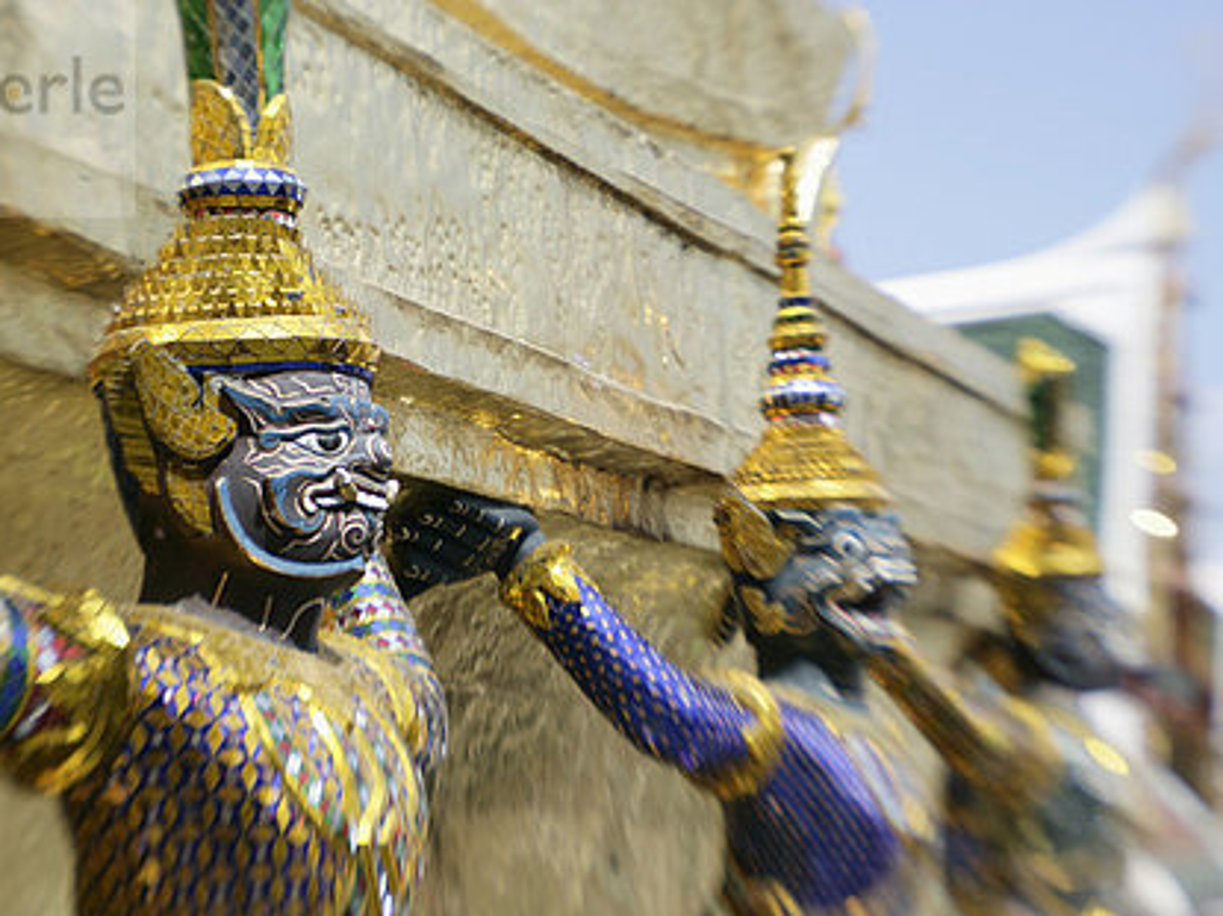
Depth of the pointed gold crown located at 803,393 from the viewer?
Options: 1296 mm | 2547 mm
2547 mm

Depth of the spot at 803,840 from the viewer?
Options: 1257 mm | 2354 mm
2354 mm

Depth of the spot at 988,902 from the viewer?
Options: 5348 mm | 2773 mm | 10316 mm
2773 mm

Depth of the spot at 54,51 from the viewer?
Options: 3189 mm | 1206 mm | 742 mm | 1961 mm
1961 mm

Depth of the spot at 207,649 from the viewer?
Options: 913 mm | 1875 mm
1875 mm

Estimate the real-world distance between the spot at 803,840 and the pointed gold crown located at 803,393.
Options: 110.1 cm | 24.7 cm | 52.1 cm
52.1 cm

